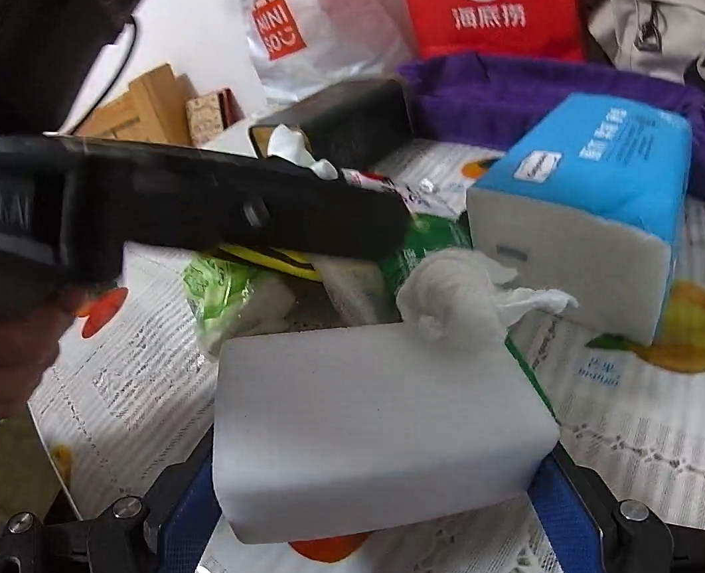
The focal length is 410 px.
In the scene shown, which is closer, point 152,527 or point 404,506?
point 152,527

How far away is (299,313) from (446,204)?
119 mm

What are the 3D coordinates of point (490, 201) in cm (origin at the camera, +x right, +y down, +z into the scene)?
(5.5, -3.5, 15.6)

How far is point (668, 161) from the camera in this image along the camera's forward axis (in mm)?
137

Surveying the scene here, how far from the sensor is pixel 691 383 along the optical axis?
117mm

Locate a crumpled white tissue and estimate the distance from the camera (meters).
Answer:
[459,290], 0.105 meters

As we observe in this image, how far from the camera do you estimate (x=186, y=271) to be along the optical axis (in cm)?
22.5

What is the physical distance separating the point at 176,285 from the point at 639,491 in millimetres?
287

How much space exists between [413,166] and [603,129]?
6.49 inches

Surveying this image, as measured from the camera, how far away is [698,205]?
195mm

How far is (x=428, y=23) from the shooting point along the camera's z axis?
0.470 metres

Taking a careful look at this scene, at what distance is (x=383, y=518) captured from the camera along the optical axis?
8.5 cm

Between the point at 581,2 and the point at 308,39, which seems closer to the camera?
the point at 581,2

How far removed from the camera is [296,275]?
19.3cm

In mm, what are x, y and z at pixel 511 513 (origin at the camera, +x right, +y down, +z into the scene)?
(50, 72, 109)

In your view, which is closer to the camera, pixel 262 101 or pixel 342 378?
pixel 342 378

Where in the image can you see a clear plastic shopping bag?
(299, 4)

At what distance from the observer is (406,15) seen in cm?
52.8

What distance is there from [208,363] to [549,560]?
179 millimetres

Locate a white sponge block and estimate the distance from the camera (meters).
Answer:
(379, 429), 0.083 meters
